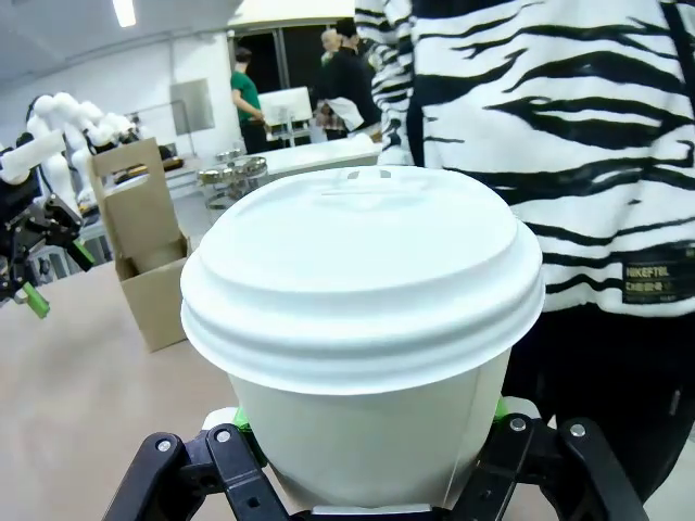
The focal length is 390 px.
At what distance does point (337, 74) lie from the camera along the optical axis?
2.58 metres

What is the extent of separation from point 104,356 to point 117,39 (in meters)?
6.05

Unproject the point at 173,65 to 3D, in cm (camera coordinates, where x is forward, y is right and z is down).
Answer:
(531.8, -279.1, -327.0)

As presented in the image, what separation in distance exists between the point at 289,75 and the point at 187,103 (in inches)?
71.28

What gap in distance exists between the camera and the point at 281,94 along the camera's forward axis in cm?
457.2

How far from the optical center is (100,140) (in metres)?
1.75

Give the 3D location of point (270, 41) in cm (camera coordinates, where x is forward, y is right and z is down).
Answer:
(586.3, -130.1, -387.4)

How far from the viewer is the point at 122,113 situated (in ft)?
16.98

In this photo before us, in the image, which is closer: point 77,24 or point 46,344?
point 46,344

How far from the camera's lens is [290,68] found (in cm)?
616.6

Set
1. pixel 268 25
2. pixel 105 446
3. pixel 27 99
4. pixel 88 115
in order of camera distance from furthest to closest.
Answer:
1. pixel 268 25
2. pixel 27 99
3. pixel 88 115
4. pixel 105 446

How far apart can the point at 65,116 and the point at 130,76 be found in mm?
4521

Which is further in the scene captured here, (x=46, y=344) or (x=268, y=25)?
(x=268, y=25)

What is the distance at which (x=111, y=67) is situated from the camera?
485.6 cm

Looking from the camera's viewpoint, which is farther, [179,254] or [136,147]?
[179,254]

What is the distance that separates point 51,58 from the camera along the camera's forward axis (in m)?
3.81

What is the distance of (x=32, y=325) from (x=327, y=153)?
4.446 feet

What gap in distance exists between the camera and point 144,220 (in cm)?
44.2

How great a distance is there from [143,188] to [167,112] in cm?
620.2

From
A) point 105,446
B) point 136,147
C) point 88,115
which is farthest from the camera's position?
point 88,115

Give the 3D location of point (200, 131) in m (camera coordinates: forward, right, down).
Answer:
(5.855, -2.389, -2.240)

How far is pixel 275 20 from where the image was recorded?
562.6cm

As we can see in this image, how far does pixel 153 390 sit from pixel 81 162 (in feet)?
8.33
